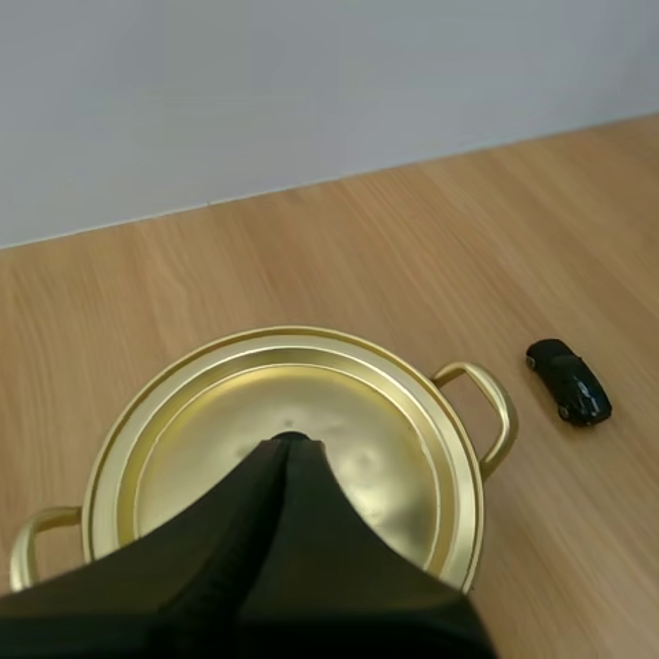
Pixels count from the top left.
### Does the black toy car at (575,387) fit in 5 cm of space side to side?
Yes

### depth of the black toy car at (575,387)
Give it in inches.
It's 13.4 in away.

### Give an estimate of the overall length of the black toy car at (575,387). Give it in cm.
close to 6.4 cm

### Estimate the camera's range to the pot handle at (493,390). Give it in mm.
I'd estimate 247 mm.

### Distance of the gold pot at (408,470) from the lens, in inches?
Somewhere near 9.7 in.

